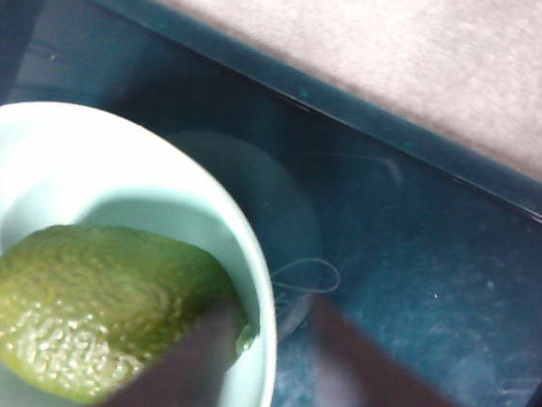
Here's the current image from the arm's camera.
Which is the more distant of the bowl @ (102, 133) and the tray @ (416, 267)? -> The tray is farther.
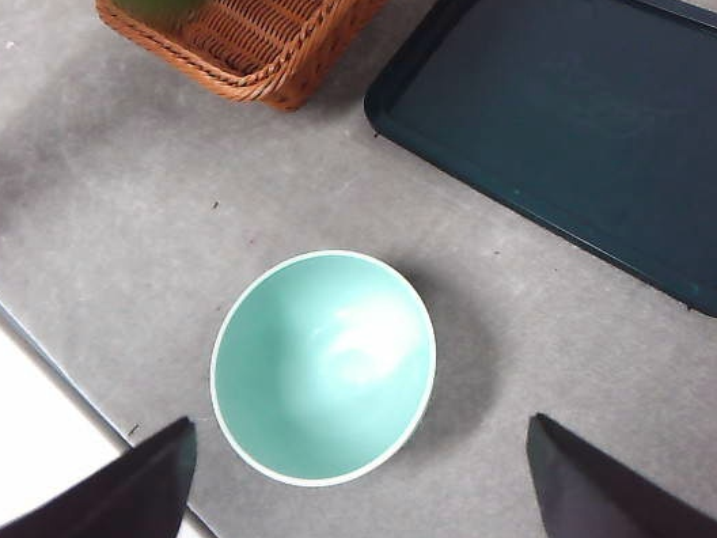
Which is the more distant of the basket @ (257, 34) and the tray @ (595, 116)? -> The basket is farther.
